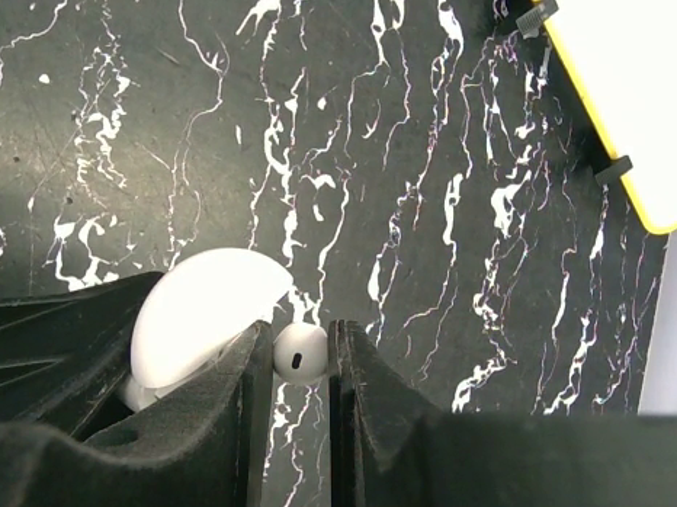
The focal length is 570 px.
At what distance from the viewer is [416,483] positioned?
37 mm

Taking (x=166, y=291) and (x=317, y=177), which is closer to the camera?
(x=166, y=291)

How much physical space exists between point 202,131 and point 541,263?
11.78 inches

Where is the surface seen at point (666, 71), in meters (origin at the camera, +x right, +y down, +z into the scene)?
(0.252, -0.140, 0.442)

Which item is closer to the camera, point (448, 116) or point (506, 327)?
point (448, 116)

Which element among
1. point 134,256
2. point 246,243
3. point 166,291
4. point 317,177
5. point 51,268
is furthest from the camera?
point 317,177

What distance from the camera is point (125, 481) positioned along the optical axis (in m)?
0.04

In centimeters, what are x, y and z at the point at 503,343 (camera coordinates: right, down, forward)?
(13.3, 7.3, 45.9)

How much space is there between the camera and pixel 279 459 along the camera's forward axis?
361mm

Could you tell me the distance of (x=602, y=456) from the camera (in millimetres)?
33

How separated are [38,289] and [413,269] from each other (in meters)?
0.24

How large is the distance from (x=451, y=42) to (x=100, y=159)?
0.25 meters

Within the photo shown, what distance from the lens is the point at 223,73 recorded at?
1.062 feet

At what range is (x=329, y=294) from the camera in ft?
1.22

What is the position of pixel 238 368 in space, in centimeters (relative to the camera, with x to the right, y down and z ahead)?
(-1.8, 2.1, 10.3)

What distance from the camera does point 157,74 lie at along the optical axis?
0.30 m

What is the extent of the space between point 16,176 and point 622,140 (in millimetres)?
434

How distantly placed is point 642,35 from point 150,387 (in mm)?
446

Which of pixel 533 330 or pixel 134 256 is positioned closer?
pixel 134 256

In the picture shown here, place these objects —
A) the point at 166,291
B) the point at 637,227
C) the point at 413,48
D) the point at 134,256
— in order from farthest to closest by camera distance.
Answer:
the point at 637,227 → the point at 413,48 → the point at 134,256 → the point at 166,291

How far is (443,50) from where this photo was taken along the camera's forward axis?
1.326 feet

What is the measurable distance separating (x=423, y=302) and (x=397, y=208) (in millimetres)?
72

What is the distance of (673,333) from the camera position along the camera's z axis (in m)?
0.58
